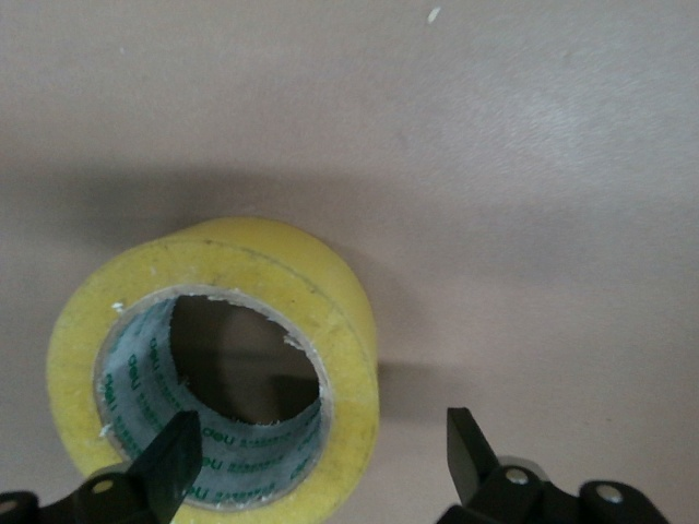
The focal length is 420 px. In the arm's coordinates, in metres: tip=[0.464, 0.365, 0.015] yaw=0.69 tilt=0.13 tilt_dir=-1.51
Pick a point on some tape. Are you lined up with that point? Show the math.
Tape: at (289, 469)
Spot straight below the gripper: (324, 417)
Error right in the picture ≈ -0.010 m
Error up in the picture ≈ -0.011 m
Picture right, in the arm's axes = (cos(yaw), sin(yaw)) = (cos(0.69), sin(0.69)) = (0.771, 0.637)
Picture up, in the arm's axes = (-sin(yaw), cos(yaw)) = (-0.637, 0.771)
Move = error right × picture right + error up × picture up = -0.010 × (0.771, 0.637) + (-0.011) × (-0.637, 0.771) = (-0.001, -0.015) m
New position = tip + move = (0.464, 0.365) + (-0.001, -0.015) = (0.463, 0.350) m
Length of the move = √((-0.001)² + (-0.015)²) = 0.015 m
Lined up (within 0.02 m)? 0.015 < 0.02, so yes
